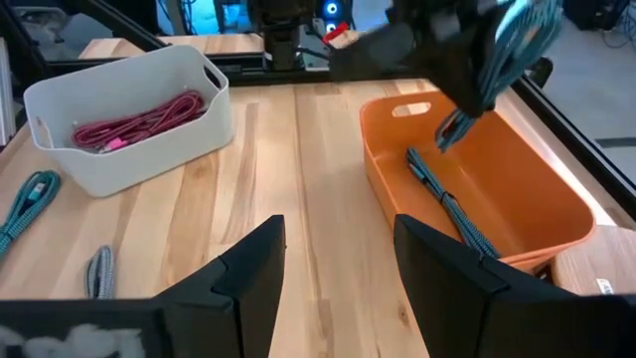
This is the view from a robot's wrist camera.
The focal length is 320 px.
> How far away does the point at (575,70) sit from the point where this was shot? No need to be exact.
Roughly 215 cm
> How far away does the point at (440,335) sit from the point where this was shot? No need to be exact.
Roughly 8 cm
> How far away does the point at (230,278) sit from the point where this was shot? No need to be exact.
Roughly 6 cm
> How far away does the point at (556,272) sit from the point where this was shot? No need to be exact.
Roughly 27 cm
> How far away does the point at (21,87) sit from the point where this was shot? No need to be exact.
Roughly 45 cm
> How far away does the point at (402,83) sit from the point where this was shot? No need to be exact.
Roughly 53 cm
